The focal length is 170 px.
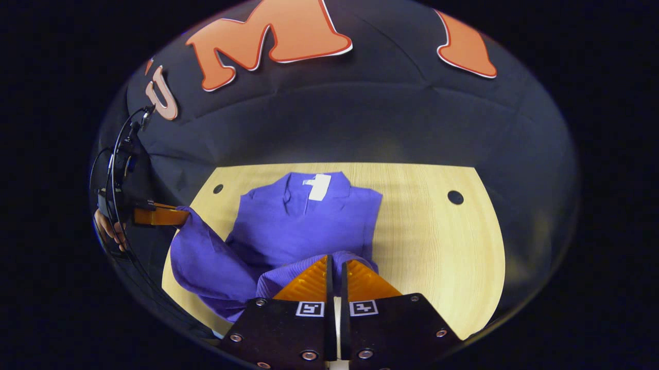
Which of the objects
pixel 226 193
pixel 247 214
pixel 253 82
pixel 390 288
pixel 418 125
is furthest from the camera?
pixel 226 193

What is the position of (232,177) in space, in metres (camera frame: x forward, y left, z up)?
(0.621, 0.423, 0.061)

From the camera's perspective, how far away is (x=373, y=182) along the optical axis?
1.598 feet

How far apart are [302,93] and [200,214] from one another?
602 mm

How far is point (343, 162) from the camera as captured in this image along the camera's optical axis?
1.814ft

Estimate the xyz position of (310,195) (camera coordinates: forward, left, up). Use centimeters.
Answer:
(48.3, 6.0, -1.8)

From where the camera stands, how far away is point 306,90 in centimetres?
28.5

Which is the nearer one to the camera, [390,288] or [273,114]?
[390,288]

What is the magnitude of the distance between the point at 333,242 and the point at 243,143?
44.9 cm

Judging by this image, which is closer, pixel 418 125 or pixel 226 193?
pixel 418 125

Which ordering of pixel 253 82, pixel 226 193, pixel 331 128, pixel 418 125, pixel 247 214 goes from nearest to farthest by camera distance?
1. pixel 253 82
2. pixel 418 125
3. pixel 331 128
4. pixel 247 214
5. pixel 226 193

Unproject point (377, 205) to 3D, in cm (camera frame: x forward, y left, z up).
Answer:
(41.1, -11.9, -4.6)

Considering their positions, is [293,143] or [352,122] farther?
[293,143]

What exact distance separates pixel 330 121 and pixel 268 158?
0.309m

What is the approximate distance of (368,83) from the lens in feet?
0.834

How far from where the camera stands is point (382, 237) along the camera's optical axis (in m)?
0.356

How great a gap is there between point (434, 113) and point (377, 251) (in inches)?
15.05

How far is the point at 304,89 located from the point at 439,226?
0.478m

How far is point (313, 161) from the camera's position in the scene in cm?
57.0

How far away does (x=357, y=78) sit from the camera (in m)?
0.247

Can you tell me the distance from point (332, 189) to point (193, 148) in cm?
61.9

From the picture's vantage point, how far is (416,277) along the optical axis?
27.0 cm

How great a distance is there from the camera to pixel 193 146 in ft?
1.581
